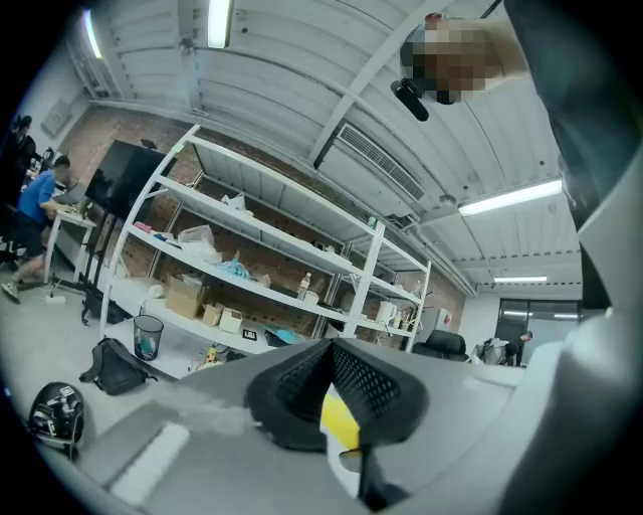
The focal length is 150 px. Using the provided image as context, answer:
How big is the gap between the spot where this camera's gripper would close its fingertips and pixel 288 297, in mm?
977

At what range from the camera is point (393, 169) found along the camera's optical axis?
1377 mm

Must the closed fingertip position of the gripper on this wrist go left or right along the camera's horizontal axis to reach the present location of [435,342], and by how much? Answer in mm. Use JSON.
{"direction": "right", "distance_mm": 863}

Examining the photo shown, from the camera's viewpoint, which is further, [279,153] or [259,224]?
[279,153]

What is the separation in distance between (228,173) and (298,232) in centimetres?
93.8

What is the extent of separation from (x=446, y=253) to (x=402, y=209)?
1921 millimetres

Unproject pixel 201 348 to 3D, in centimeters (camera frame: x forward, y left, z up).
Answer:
(102.7, 110.9, -79.6)

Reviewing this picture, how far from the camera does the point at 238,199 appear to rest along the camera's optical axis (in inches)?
43.41

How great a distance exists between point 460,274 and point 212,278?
413.4 cm

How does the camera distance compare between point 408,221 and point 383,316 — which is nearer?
point 383,316

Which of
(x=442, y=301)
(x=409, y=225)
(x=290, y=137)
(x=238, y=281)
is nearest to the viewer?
(x=238, y=281)

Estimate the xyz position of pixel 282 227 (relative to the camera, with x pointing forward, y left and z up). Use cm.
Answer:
(160.3, 45.5, 35.5)

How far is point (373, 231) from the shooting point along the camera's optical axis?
1337 mm

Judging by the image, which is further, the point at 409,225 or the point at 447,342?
the point at 409,225

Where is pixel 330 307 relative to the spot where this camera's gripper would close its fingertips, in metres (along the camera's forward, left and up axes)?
(1.112, -0.038, -0.337)

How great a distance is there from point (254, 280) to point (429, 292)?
9.736 ft

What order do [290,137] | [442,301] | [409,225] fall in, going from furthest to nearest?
[442,301], [409,225], [290,137]

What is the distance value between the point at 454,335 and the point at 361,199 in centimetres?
181.5

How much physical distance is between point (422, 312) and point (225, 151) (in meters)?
3.033

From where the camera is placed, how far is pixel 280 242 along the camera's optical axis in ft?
4.224

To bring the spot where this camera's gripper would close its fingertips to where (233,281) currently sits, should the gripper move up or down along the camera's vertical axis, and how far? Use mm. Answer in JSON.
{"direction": "down", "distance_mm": 80}

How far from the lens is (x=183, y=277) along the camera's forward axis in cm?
78.4

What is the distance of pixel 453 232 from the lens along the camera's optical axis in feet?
6.805

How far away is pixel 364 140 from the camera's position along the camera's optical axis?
3.977ft

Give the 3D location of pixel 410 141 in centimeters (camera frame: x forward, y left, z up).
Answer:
(109.2, -80.5, 111.7)

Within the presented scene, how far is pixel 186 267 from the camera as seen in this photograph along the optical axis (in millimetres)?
1202

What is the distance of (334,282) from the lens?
174.3 cm
